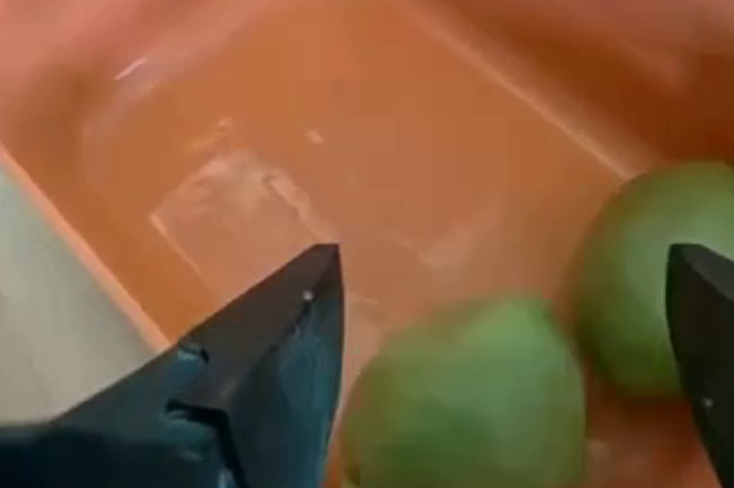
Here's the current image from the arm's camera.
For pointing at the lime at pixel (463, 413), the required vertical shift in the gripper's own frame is down.
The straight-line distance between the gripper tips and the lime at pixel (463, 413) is 4.7 cm.
